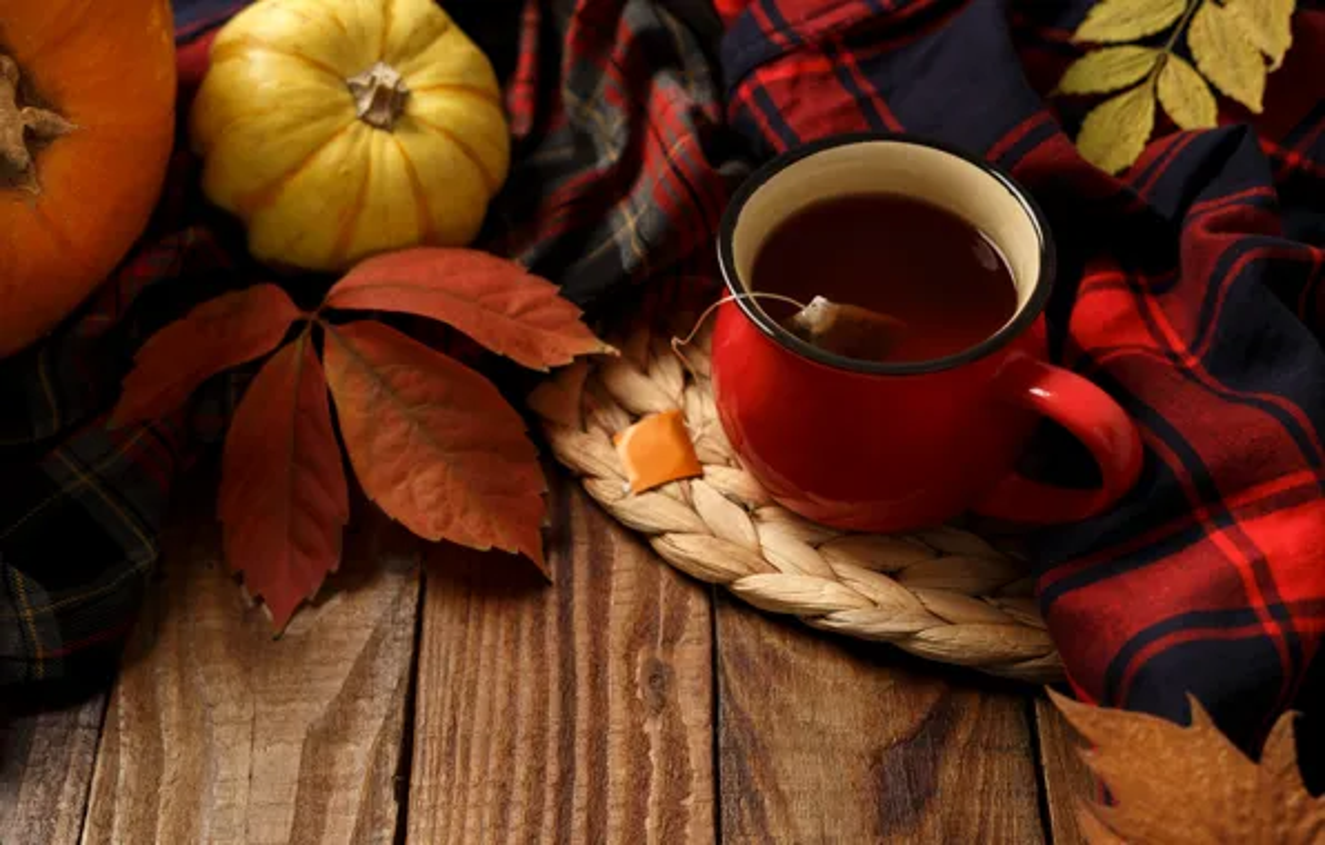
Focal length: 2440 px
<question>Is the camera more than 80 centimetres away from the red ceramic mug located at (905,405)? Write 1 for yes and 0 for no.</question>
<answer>0</answer>
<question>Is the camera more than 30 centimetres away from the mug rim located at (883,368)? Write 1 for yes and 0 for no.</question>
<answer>1</answer>
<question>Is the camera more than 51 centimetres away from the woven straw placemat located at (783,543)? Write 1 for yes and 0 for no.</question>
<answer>1</answer>
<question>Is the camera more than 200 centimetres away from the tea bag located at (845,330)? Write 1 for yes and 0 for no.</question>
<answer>0</answer>
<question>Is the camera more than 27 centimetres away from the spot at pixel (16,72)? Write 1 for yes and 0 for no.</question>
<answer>1</answer>
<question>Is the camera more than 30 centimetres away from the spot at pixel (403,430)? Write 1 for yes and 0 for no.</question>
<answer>1</answer>
